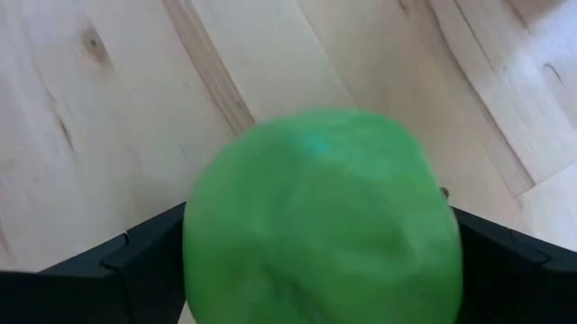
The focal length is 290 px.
<question>What's the distance from my viewpoint to pixel 118,65?</question>
<answer>0.133m</answer>
<question>Along the viewing direction, how far away is pixel 32,66?</question>
<answer>0.132m</answer>
<question>What's the depth of pixel 134,303 in this frame?</question>
<answer>0.062m</answer>
<question>Not the pixel distance, the real one: how far is pixel 32,66 from pixel 134,303?</question>
<answer>0.131m</answer>
<question>What depth would a depth sensor at the camera report for pixel 158,60?</question>
<answer>0.134m</answer>
<question>So how far is pixel 364,209 from pixel 151,46?</question>
<answer>0.123m</answer>
